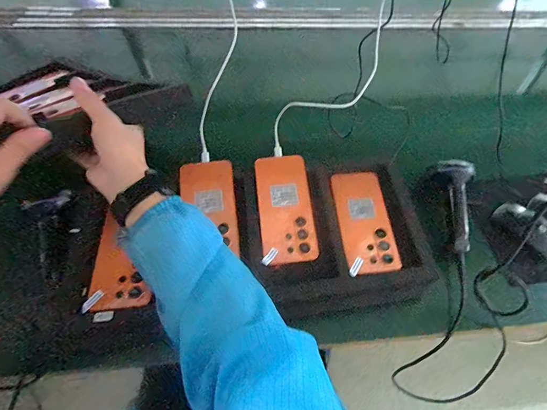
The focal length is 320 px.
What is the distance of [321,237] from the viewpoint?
1.508 feet

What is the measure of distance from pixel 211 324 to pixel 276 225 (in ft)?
0.627

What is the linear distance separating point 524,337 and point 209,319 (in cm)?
120.9

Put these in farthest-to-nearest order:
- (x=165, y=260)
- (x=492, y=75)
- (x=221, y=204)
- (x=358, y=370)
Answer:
(x=358, y=370) > (x=492, y=75) > (x=221, y=204) > (x=165, y=260)

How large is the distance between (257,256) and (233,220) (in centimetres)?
6.7

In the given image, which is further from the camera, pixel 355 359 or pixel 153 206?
pixel 355 359

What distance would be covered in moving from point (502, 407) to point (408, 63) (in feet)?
3.607

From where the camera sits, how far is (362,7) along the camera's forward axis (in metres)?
0.853

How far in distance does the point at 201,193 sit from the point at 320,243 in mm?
190

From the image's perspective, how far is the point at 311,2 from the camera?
2.984 ft

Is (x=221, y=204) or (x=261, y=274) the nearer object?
(x=261, y=274)

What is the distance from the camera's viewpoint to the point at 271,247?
45.1 centimetres

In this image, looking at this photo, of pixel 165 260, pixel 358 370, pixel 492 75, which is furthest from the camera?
pixel 358 370

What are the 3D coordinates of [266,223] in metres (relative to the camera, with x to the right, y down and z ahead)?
(-0.009, 0.027, 0.465)

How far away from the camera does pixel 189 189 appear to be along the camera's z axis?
48.9 centimetres

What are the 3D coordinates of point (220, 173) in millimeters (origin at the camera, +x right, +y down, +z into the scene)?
(-81, -49, 501)

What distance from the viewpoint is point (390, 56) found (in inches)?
34.68

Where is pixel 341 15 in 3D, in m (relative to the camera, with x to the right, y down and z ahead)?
(0.182, -0.505, 0.844)

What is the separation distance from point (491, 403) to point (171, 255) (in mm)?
1164

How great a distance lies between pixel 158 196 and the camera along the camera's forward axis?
13.65 inches

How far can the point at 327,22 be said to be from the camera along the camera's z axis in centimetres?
83.9

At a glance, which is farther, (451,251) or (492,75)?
(492,75)

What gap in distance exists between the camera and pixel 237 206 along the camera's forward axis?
48.1 cm
